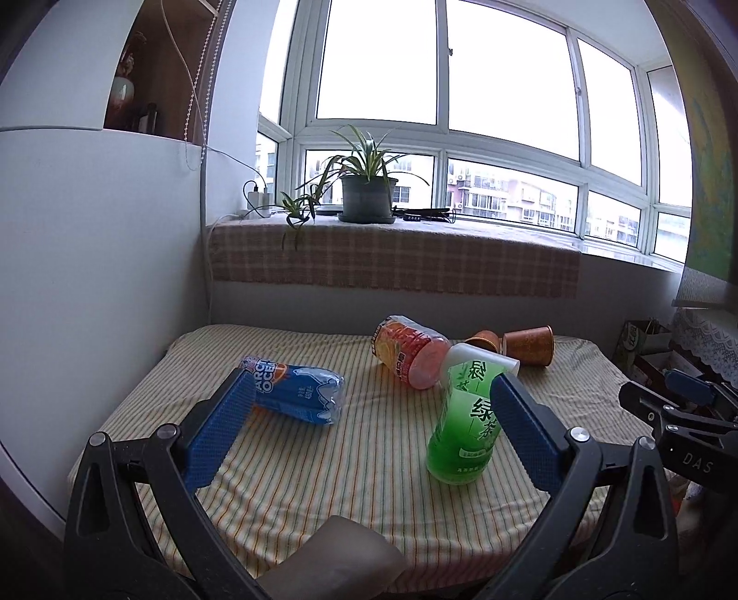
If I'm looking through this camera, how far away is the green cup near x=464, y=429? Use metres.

Roughly 0.205m.

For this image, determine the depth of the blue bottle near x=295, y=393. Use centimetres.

Close to 28.5cm.

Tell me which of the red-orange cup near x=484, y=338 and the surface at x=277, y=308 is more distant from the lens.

The surface at x=277, y=308 is further.

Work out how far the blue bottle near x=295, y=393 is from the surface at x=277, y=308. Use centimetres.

That's roughly 37.4cm.

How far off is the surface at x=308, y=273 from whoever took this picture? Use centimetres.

Its depth is about 60.5cm.

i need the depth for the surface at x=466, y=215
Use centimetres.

Maybe 133.4cm.

